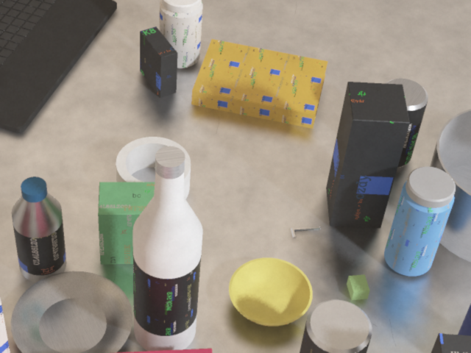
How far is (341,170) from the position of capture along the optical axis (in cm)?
124.0

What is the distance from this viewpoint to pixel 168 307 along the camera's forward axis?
108.5 cm

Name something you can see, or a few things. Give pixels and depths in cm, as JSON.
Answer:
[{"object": "block", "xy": [358, 287], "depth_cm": 122.4}, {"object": "bowl", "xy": [270, 291], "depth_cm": 122.6}]

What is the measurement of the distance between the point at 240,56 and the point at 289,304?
0.461 m

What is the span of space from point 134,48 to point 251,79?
209 millimetres

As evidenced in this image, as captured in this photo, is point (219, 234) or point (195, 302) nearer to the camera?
point (195, 302)

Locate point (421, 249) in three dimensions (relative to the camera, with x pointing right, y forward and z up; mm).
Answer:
(235, 1218, -93)

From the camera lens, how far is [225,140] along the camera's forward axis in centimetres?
141.6

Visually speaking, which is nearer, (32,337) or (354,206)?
(32,337)

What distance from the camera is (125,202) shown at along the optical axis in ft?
3.892

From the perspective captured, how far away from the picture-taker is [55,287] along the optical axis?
1.197 m

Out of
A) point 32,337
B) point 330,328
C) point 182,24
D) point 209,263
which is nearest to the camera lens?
point 330,328

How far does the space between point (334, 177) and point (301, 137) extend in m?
0.157

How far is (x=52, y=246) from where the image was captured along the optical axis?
46.24 inches

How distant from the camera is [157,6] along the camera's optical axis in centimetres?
163.0

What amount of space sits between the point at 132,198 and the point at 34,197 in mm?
129

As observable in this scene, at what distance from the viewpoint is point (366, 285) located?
1227mm

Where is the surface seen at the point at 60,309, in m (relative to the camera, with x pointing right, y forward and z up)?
(-0.215, 1.185, -0.164)
